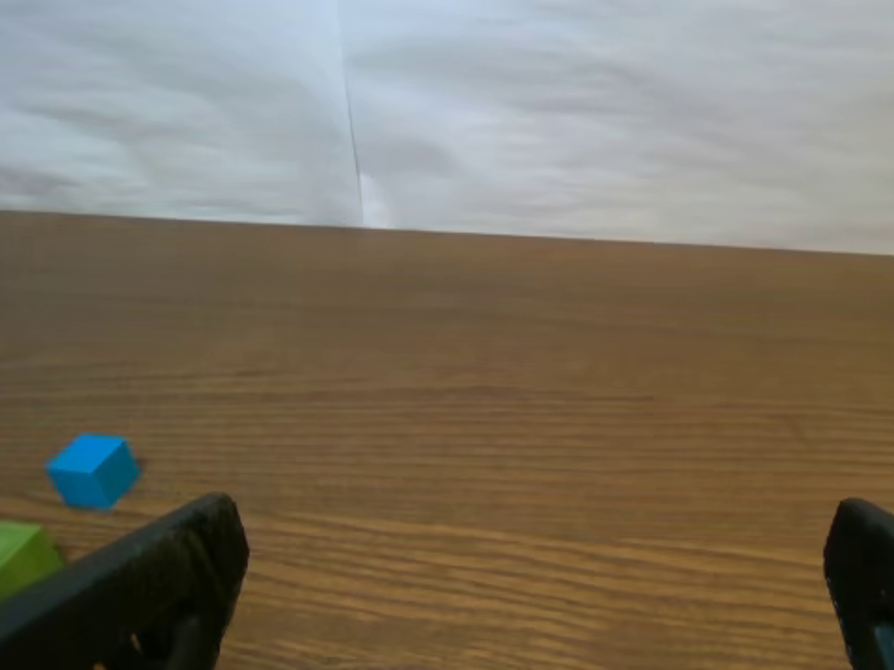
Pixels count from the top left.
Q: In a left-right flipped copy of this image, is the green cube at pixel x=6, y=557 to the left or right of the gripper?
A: right
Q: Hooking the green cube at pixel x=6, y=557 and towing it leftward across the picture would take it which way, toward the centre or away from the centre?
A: away from the centre
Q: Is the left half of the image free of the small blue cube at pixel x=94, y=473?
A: no
